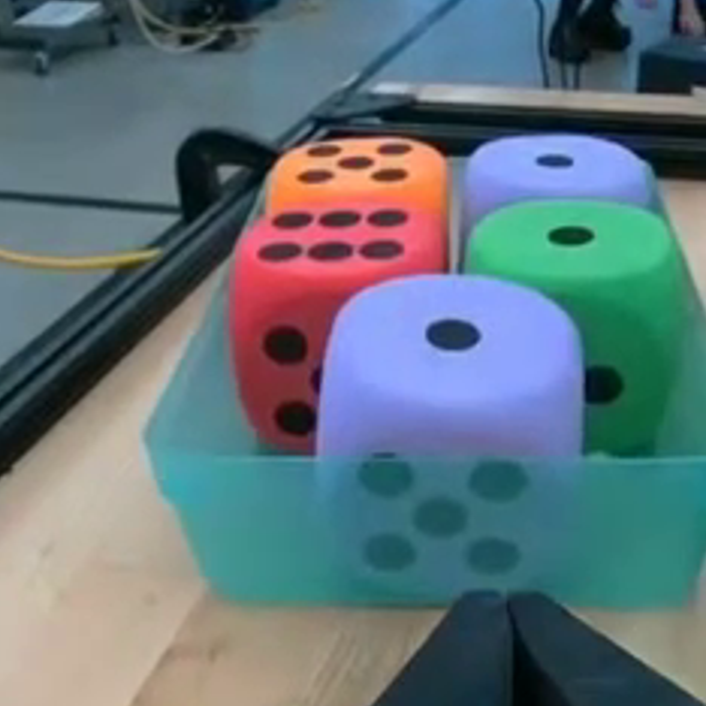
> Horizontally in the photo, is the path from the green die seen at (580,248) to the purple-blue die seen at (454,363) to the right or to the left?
Left
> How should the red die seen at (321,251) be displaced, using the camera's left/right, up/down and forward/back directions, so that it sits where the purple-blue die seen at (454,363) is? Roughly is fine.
5 centimetres right, 5 centimetres down and 7 centimetres back
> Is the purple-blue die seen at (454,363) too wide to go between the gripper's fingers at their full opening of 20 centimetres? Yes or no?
No
